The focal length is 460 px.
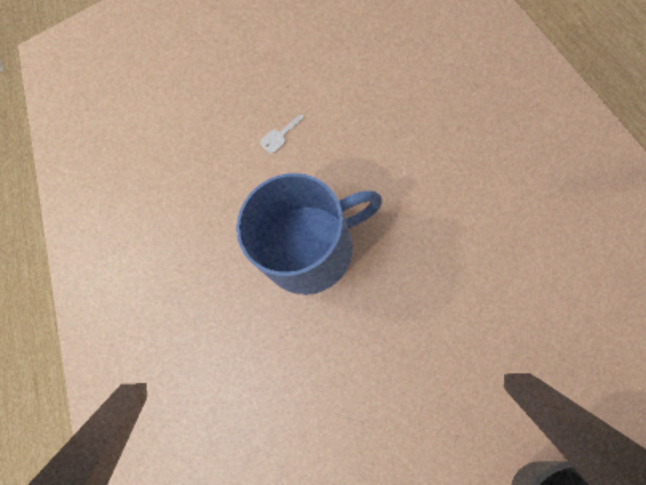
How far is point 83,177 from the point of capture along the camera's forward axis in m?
0.53

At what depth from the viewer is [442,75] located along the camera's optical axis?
0.49 m

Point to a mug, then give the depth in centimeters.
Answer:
(300, 232), 45.5 centimeters

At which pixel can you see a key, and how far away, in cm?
[278, 136], 49.4 cm

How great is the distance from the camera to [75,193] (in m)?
0.52

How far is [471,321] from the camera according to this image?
41.2 centimetres

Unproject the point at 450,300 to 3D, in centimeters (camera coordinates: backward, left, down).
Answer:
(-41.9, -10.8, 5.0)

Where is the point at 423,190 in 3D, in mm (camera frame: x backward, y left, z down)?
(-453, -94, -51)

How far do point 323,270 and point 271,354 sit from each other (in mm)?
105

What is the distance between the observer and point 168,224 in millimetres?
487

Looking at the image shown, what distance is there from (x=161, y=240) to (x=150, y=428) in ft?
0.61

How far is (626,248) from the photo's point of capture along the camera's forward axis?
0.41 meters

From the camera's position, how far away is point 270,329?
43.5 centimetres

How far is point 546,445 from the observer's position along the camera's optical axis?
0.38 metres
